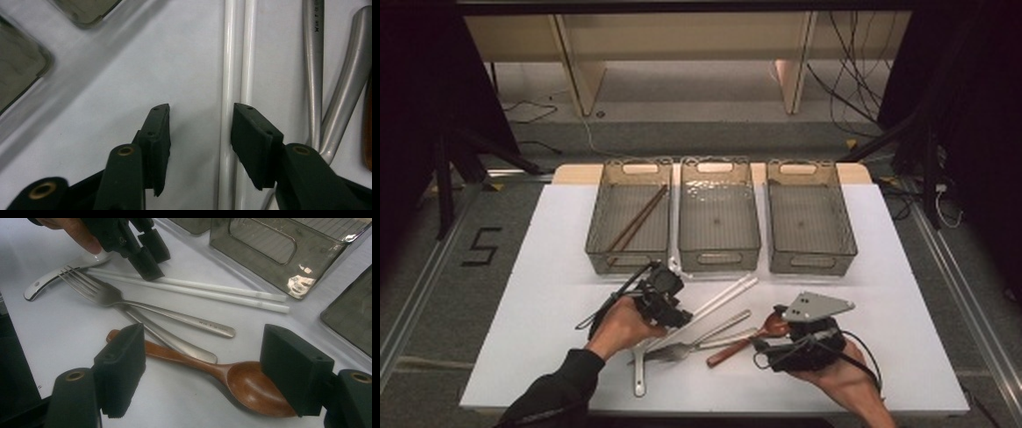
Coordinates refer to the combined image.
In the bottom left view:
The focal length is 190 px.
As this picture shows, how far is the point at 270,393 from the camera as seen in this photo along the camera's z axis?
0.146m

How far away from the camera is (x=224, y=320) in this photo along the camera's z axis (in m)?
0.206

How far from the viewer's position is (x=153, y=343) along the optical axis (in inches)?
7.14

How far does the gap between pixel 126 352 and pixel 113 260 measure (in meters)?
0.221

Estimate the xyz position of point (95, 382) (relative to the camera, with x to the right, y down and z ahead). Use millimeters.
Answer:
(-31, 20, 65)

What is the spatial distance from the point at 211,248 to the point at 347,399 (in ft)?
0.836

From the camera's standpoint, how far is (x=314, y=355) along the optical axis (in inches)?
2.73

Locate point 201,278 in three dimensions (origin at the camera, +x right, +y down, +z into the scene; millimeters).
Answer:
(20, -57, 242)

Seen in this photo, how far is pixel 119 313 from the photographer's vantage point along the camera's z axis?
0.686 feet

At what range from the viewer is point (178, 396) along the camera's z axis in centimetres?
16.2

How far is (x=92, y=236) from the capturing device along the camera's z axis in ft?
0.585

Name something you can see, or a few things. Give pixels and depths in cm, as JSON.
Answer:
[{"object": "bin wall", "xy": [302, 284], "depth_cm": 20.4}]

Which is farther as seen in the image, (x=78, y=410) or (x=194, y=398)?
(x=194, y=398)

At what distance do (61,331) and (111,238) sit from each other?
109mm

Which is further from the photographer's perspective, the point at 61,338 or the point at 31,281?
the point at 31,281

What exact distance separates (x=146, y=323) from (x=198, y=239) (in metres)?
0.167

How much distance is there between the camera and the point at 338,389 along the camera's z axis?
62 mm

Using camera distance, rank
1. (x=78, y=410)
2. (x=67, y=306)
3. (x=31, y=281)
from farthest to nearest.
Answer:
(x=31, y=281), (x=67, y=306), (x=78, y=410)
